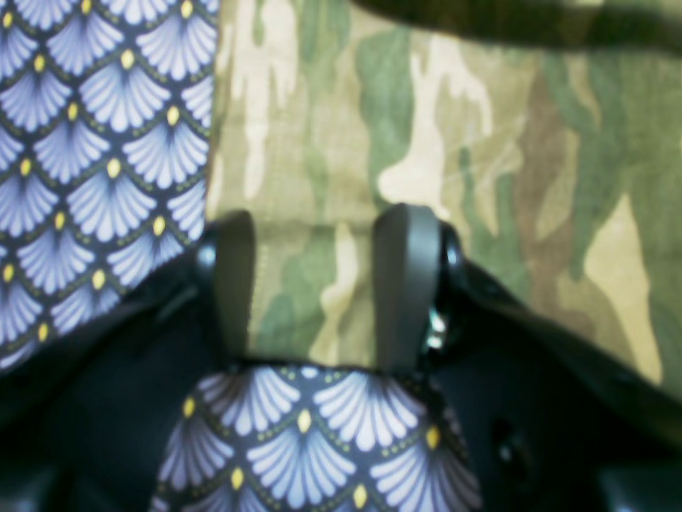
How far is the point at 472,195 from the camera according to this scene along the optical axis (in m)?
0.12

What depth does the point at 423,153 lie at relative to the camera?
0.382 feet

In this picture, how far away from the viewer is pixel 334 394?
0.380ft

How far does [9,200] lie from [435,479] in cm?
17.4

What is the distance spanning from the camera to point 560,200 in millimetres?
115

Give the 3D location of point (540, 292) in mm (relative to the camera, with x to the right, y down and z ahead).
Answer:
(56, 10, 111)

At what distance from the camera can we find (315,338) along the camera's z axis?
4.25 inches

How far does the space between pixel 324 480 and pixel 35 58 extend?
18.3 cm

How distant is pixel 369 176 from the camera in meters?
0.12

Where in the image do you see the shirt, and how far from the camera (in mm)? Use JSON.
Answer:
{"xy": [496, 177], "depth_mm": 116}

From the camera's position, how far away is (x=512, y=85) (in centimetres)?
11.8

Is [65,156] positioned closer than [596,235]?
No

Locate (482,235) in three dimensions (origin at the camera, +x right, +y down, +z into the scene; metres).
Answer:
(0.040, -0.006, 0.113)

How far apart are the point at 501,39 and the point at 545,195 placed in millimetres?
49

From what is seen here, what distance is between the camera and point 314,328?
4.27 inches

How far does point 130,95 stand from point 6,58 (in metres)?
0.06
